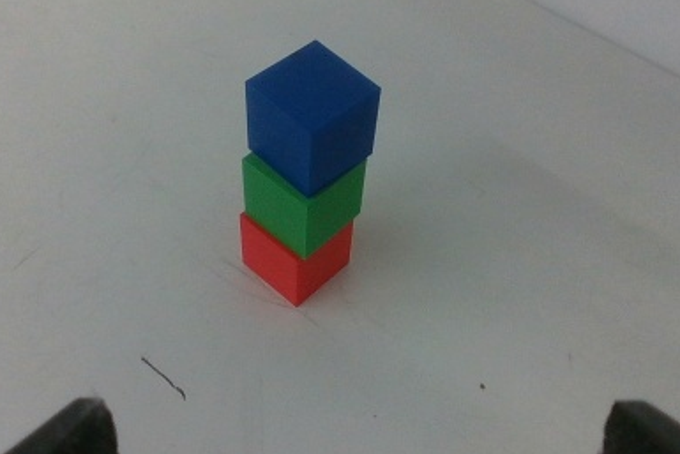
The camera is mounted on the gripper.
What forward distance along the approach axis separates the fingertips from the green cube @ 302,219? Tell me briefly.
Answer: Around 31.1 cm to go.
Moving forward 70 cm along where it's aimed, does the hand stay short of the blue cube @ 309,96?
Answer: No
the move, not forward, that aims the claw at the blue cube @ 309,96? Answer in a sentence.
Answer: 1.3 cm left and 0.1 cm up should do it.
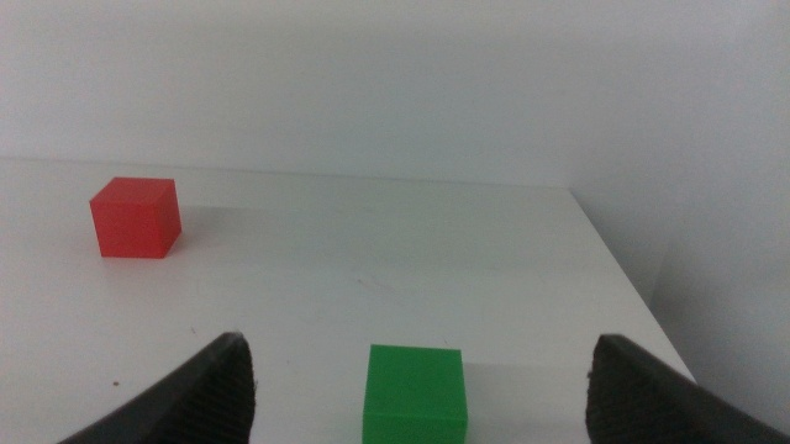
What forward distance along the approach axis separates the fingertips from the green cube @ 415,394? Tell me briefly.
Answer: Around 13.2 cm to go.
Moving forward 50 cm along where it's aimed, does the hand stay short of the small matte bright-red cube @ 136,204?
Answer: No
